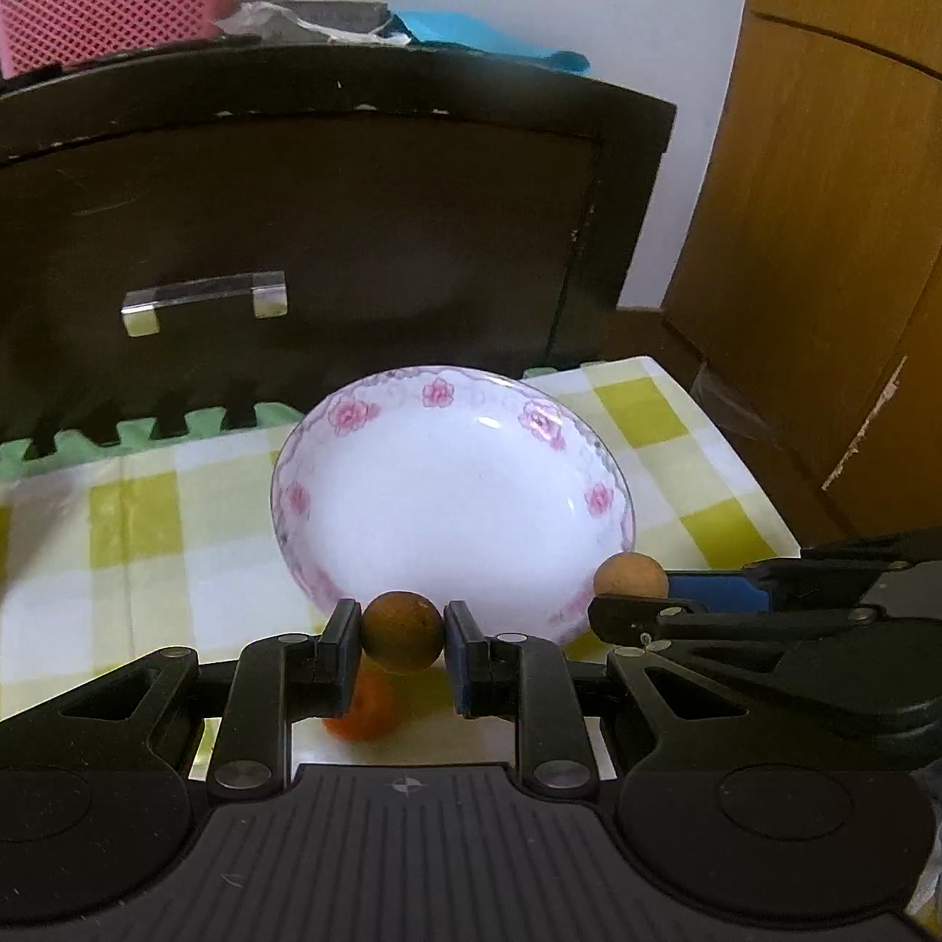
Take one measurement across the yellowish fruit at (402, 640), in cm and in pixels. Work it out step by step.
Actual size ≈ 2.3 cm
Opposite edges: (402, 591), (402, 673)
Apparent size = 673 − 591 = 82 px
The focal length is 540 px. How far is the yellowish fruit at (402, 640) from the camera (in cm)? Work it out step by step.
Distance from the camera = focal length × actual size / apparent size = 540 × 2.3 / 82 = 15.1 cm
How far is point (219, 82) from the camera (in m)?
0.190
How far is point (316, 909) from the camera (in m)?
0.039
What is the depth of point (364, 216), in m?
0.270
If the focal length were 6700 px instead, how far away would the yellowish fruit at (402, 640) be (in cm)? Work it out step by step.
Distance from the camera = focal length × actual size / apparent size = 6700 × 2.3 / 82 = 187.9 cm
